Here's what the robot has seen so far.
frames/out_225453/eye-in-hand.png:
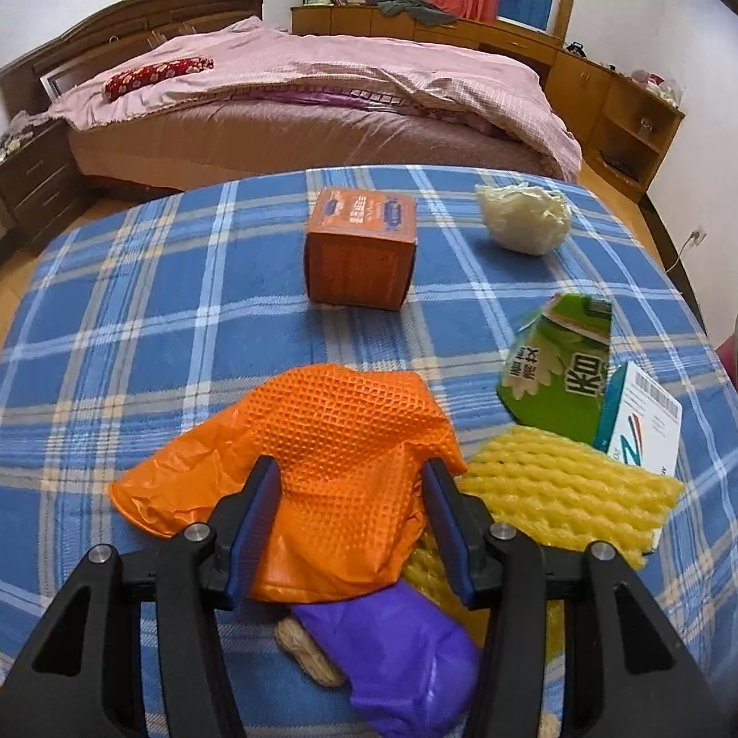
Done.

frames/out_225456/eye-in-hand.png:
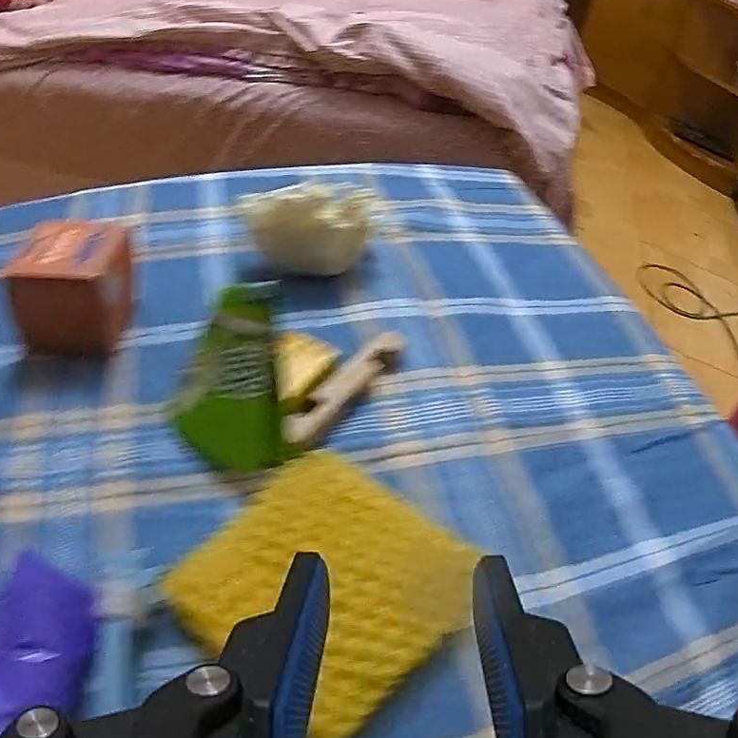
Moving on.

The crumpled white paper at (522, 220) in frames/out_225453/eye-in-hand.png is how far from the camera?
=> approximately 18.0cm
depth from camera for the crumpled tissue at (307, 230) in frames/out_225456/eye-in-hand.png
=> approximately 26.6cm
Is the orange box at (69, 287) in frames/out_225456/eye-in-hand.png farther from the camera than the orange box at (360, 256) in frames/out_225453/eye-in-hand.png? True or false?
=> true
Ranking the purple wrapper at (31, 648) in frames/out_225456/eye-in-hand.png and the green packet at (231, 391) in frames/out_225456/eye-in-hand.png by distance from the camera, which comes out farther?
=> the green packet
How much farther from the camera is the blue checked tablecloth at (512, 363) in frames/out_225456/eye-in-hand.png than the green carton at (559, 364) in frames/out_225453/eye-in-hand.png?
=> 14.7cm
